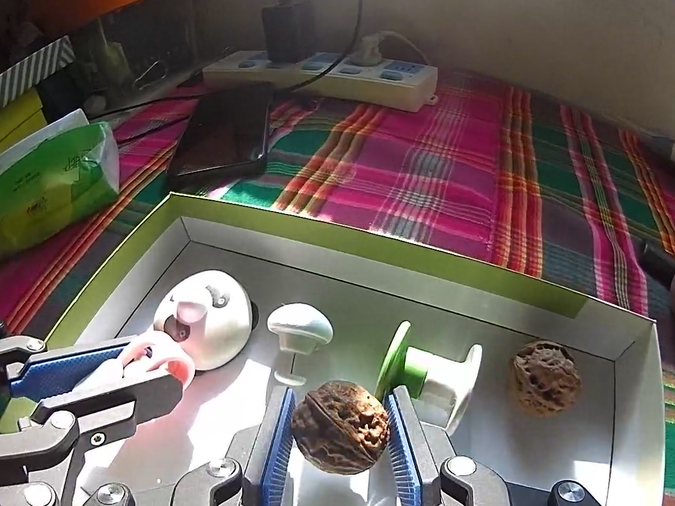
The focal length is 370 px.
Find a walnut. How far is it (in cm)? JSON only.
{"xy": [339, 425], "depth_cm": 10.1}
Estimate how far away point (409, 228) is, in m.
0.197
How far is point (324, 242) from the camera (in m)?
0.160
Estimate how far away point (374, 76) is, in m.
0.286
